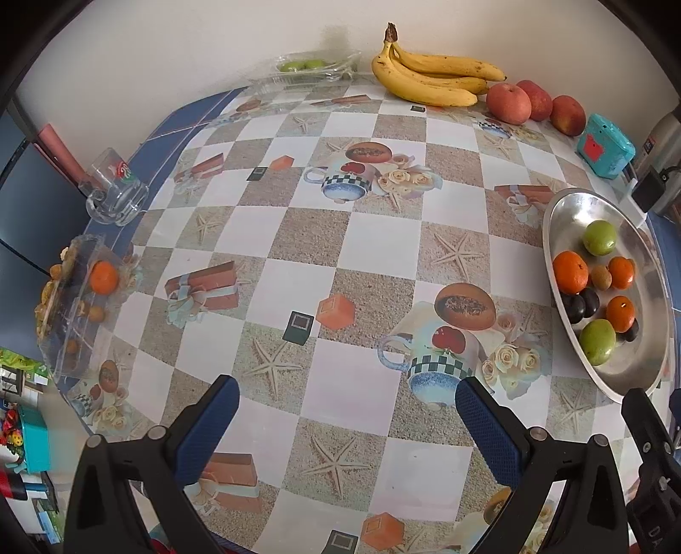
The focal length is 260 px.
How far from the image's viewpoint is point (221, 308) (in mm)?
215

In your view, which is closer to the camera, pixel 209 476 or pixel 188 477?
pixel 188 477

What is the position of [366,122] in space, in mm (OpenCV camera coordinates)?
(28, -231, 283)

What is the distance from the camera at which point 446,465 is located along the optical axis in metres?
0.150

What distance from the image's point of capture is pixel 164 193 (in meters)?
0.297

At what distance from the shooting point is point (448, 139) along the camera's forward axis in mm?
257

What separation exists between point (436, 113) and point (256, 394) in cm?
39.7

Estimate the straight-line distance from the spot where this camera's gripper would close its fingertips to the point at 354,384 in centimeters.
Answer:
5.6

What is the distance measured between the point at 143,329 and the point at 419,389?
0.277 metres

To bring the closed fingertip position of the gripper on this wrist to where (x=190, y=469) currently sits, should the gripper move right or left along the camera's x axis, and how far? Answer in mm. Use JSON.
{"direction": "left", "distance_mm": 49}

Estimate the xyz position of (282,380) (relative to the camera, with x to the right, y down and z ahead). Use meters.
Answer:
(-0.047, 0.060, 0.187)

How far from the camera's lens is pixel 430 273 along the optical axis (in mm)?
204

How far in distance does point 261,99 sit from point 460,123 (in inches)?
13.77

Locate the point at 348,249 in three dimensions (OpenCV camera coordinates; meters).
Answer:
(0.003, -0.043, 0.220)

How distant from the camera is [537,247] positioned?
19.9 centimetres

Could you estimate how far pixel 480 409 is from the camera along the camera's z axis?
0.084 metres

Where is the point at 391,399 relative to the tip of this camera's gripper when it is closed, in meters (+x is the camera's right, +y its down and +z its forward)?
(0.033, 0.035, 0.042)

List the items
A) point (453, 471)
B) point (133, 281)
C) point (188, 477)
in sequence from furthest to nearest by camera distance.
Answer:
point (133, 281) → point (453, 471) → point (188, 477)

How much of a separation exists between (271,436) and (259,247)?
0.165 m

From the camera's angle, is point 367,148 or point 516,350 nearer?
point 516,350

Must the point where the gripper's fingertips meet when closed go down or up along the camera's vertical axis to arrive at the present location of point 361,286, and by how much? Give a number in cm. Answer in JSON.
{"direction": "up", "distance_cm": 4.5}

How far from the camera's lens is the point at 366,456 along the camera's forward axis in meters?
0.160

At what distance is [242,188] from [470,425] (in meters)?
0.306

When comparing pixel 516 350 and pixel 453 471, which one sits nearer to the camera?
pixel 453 471

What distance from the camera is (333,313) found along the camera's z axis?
20.1 cm

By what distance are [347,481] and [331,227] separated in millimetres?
210

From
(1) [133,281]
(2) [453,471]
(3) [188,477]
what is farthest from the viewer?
(1) [133,281]
